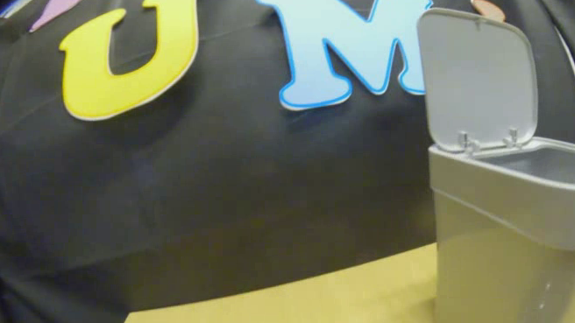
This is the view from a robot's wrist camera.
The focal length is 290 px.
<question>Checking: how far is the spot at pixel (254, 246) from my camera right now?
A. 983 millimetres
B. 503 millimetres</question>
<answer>B.</answer>
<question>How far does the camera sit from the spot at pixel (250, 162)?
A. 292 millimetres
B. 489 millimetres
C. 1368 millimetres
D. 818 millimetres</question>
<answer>B.</answer>
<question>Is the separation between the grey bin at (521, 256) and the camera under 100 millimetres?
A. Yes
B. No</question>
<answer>B.</answer>
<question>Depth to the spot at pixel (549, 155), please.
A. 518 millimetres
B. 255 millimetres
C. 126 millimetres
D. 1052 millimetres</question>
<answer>B.</answer>
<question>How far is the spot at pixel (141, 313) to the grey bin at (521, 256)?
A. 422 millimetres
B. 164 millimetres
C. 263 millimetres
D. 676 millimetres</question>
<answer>D.</answer>
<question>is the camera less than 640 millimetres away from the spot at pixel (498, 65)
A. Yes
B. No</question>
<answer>A.</answer>
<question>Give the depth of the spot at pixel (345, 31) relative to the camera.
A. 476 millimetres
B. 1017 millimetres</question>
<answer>A.</answer>
